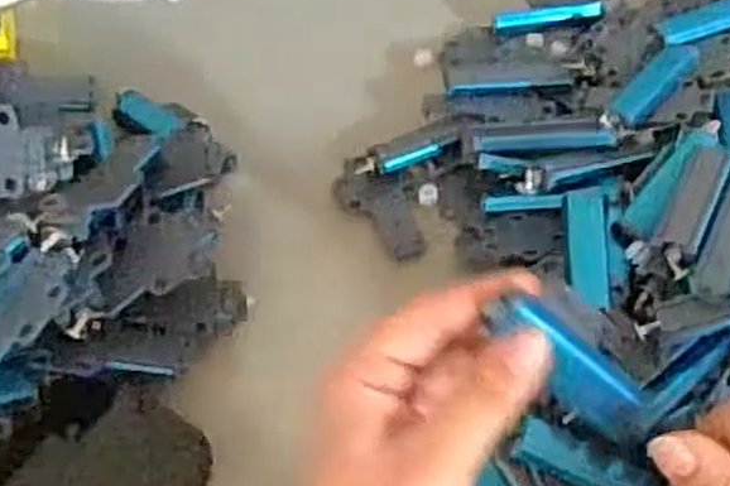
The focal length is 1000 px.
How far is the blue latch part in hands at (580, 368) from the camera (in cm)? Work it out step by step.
Edge pixels: (508, 296), (640, 441)
True size ≈ 7.0 cm
Size in the image = √((640 - 508)² + (441 - 296)²) = 196 px
Depth = focal length · true size / size in the image = 1000 · 7.0 / 196 = 35.7 cm
